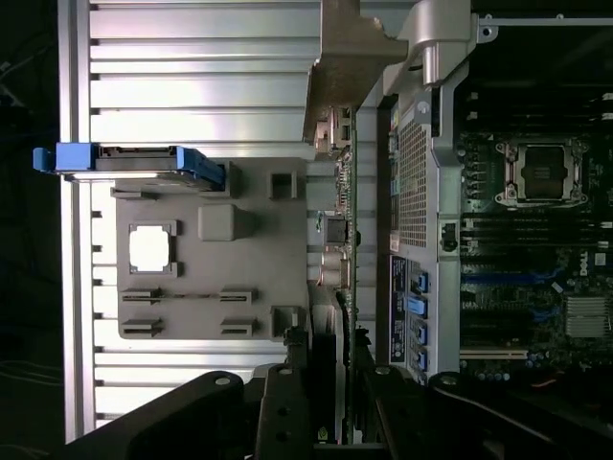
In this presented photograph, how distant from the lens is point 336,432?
0.123 meters

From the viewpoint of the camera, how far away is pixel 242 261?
0.433 meters

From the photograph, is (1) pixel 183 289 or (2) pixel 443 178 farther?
(1) pixel 183 289

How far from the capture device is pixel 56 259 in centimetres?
131.9

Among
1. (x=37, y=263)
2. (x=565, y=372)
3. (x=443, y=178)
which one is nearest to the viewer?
(x=443, y=178)

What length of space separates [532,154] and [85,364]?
566mm

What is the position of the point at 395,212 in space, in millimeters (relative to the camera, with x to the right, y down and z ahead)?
(95, -24, 399)

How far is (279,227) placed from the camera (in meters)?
0.432

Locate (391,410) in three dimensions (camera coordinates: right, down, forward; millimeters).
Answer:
(20, 41, 88)

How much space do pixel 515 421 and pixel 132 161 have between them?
0.282 m

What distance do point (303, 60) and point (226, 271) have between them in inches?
10.10

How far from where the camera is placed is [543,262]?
412mm

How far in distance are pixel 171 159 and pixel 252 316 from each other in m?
0.217

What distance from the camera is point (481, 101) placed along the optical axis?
0.406 metres

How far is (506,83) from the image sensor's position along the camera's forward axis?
403 mm

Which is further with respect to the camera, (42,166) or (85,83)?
(85,83)

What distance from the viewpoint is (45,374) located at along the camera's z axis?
133.6cm

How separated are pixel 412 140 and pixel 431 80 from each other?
0.066 metres

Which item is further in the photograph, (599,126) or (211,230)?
(599,126)

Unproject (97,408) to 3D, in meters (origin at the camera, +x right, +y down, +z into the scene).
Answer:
(-0.250, 0.209, 0.448)

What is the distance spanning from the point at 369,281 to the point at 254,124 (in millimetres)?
224

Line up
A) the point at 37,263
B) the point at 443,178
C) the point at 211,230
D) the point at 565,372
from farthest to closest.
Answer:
the point at 37,263, the point at 565,372, the point at 211,230, the point at 443,178

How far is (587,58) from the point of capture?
1.110ft
